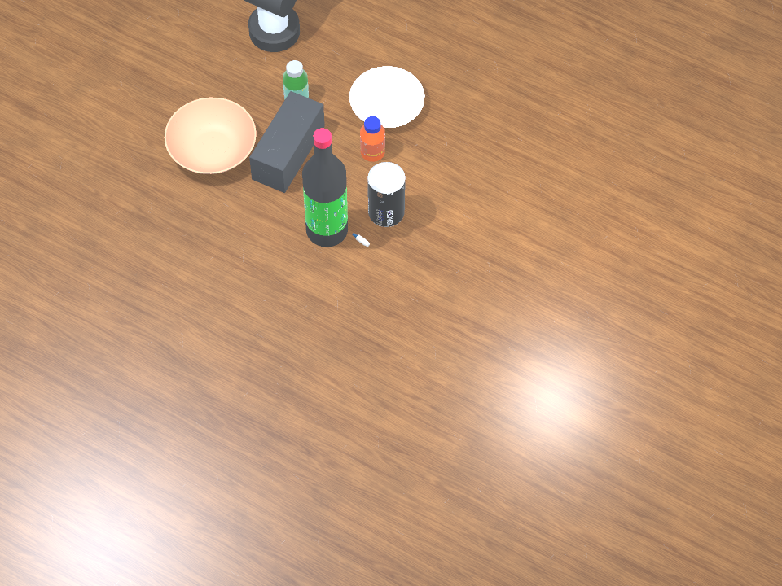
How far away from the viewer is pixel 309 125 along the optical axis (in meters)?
3.368

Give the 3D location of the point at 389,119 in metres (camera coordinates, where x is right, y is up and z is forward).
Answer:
(-0.002, 0.325, 3.463)

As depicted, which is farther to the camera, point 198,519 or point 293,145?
point 293,145

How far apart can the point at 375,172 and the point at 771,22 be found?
0.883 metres

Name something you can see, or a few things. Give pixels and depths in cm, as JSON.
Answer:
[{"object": "bottle", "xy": [372, 139], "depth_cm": 336.2}]

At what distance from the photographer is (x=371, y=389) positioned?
3193 millimetres

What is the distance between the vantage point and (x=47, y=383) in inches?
125.79

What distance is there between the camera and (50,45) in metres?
3.548

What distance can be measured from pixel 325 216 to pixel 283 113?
25.4 centimetres

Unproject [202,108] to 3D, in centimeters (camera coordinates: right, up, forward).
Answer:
(-35.0, 34.3, 344.1)

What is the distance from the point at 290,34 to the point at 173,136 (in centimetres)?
31.1

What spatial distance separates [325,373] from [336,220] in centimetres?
27.5

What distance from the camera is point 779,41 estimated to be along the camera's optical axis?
356.0 centimetres

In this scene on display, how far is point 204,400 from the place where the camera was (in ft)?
10.437

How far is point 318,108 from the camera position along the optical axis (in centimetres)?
338.7

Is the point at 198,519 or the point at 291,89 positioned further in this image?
the point at 291,89

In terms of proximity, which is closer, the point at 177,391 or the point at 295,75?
the point at 177,391

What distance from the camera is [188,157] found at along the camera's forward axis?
341.5cm
